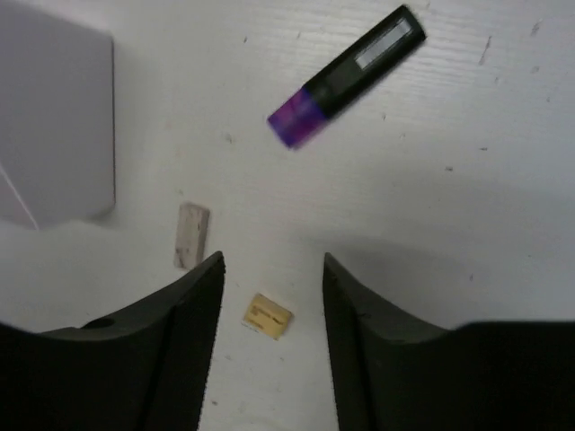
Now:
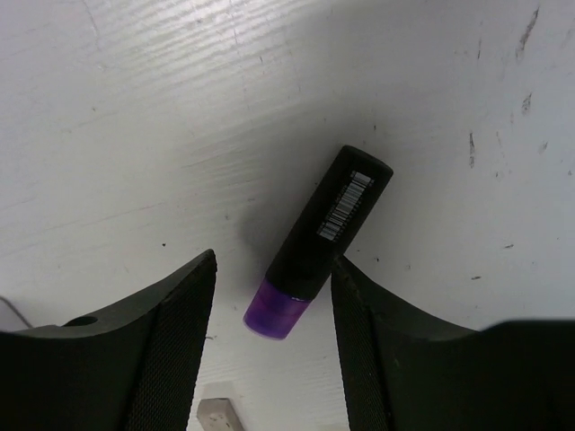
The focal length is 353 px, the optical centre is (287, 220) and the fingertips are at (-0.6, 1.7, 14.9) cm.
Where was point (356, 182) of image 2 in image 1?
[398, 29]
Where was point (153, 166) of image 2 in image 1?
out of view
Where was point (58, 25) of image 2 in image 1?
out of view
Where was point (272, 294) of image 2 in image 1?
[301, 98]
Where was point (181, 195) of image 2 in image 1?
out of view
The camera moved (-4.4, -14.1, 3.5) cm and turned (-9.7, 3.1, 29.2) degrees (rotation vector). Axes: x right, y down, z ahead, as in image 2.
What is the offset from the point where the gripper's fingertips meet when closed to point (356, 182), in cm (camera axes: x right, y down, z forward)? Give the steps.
Same point in image 1: (398, 29)
Lens distortion: small
With the camera's turn undone = (398, 29) rotated by (9.7, -3.1, -29.2) degrees = (256, -83)
Disparity in y = -83 - 182 = -265 px
Pixels from centre = -83 - 220 = -303 px
Depth = (focal length * move down - pixels from centre * move ahead) / disparity = (353 * (-14.1) - (-303) * 3.5) / (-265) = (-4977.3 - (-1060.5)) / (-265) = -3916.8 / (-265) = 14.8 cm
Right of the camera = (x - centre x) * depth / focal length = (356 - 287) * 14.8 / 353 = 2.9 cm
Down from the camera = (y - centre y) * depth / focal length = (182 - 220) * 14.8 / 353 = -1.6 cm
From the fingertips = (right, down, depth) - fingertips = (2.9, -1.6, 14.8) - (-0.6, 1.7, 14.9) = (3.5, -3.3, -0.1) cm
Between the fingers? no
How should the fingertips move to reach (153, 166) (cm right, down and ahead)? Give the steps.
Same point in image 1: out of view, so can't triangulate
Depth ~ 16.0 cm
Right of the camera = (x - centre x) * depth / focal length = (153 - 287) * 16.0 / 353 = -6.1 cm
Down from the camera = (y - centre y) * depth / focal length = (166 - 220) * 16.0 / 353 = -2.4 cm
From the fingertips = (right, down, depth) - fingertips = (-6.1, -2.4, 16.0) - (-0.6, 1.7, 14.9) = (-5.5, -4.1, 1.1) cm
Between the fingers? no
